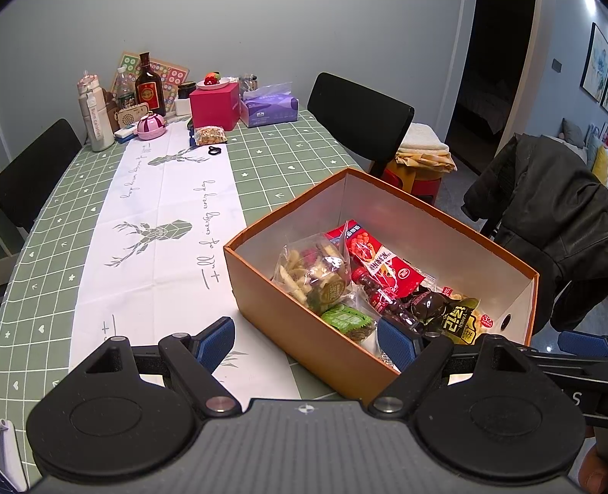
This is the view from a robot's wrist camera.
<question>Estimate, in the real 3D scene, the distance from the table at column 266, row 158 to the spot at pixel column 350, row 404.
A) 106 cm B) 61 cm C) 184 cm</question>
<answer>B)</answer>
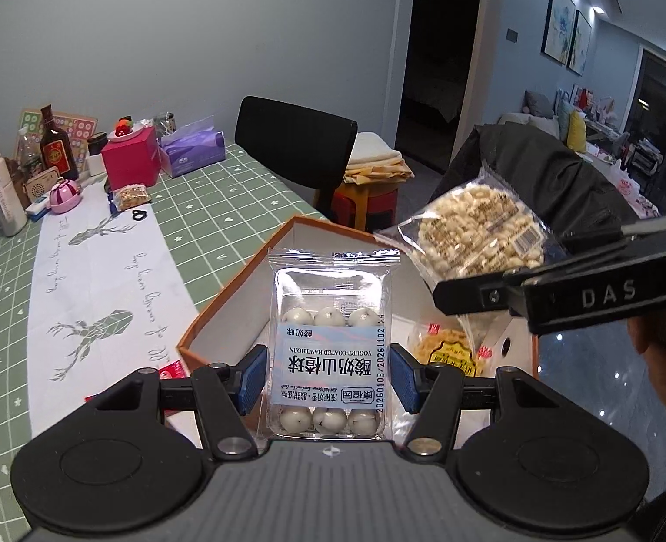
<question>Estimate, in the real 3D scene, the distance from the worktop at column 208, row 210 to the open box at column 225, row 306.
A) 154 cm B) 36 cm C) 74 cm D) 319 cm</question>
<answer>B)</answer>
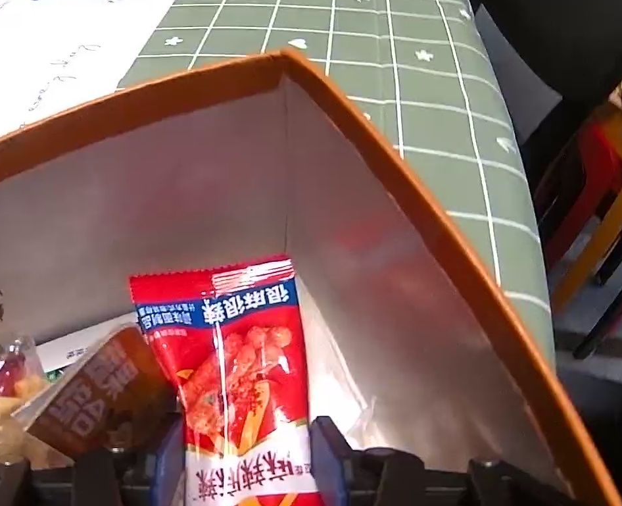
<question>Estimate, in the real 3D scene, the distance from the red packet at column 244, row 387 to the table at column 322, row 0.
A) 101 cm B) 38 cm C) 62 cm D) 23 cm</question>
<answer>B)</answer>
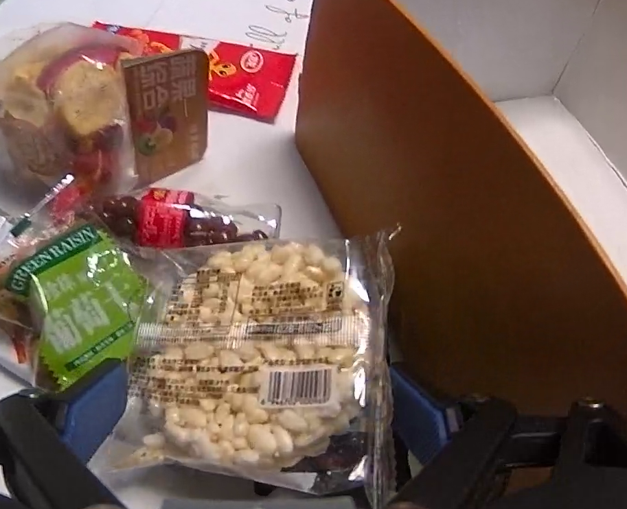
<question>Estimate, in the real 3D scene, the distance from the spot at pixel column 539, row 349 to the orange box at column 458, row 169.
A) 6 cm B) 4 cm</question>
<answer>A)</answer>
